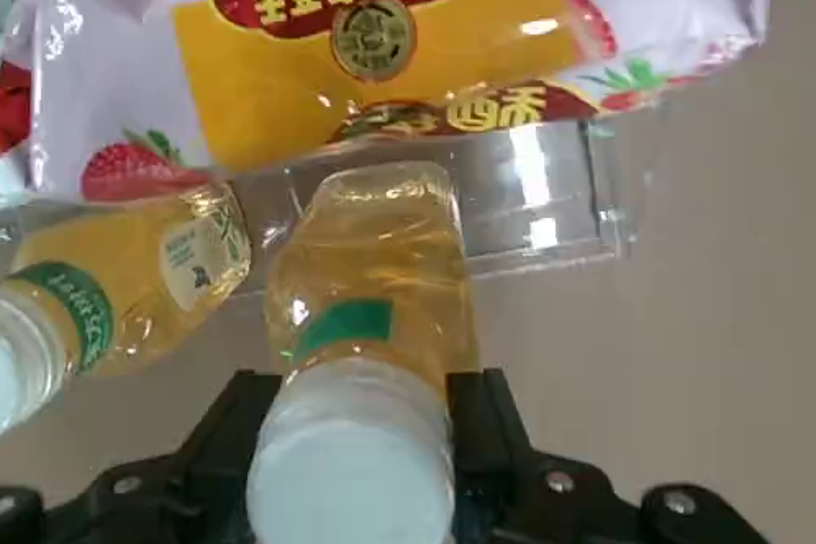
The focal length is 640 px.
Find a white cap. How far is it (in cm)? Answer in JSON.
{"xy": [351, 495], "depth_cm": 10.4}
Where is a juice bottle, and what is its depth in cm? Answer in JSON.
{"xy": [104, 290], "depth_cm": 21.3}
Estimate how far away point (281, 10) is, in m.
0.136
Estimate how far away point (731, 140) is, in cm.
30.3
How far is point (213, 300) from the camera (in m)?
0.279
